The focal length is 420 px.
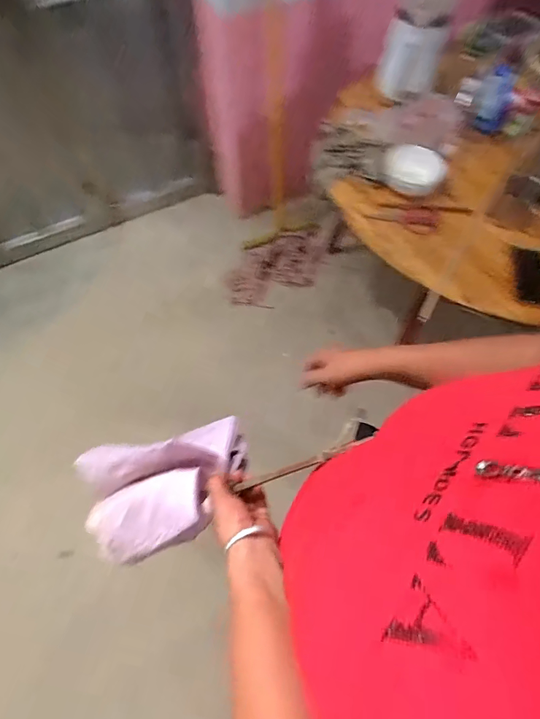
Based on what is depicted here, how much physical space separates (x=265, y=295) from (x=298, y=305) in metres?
0.146

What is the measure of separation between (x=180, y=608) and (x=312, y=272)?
4.511 ft

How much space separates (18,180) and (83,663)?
1.788 m

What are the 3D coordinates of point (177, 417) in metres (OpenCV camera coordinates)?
(-0.339, 0.213, 1.523)

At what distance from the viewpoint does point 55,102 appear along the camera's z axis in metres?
1.489

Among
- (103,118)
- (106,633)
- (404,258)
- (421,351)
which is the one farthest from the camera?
(103,118)

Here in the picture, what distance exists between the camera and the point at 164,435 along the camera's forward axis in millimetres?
1516

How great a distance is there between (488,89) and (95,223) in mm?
1616

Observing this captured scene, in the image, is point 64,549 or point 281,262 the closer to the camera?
point 64,549

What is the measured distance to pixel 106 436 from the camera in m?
1.487

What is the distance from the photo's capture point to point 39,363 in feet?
4.714

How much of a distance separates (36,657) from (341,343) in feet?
4.961

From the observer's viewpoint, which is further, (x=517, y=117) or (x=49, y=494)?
(x=49, y=494)

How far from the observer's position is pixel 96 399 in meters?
1.480

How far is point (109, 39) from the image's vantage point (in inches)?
50.82

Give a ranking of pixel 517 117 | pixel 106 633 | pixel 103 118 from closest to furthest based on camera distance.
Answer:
pixel 517 117, pixel 106 633, pixel 103 118

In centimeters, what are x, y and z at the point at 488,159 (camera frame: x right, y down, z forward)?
(63.5, -58.2, 120.6)

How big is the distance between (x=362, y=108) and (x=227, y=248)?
98.0 centimetres

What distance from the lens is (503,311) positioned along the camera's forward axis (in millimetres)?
971

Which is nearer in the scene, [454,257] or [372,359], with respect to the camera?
[372,359]

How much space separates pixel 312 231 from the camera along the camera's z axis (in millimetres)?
1821

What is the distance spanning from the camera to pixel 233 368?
1488 mm

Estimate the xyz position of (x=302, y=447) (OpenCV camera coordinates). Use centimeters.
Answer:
(12.0, 32.5, 153.4)
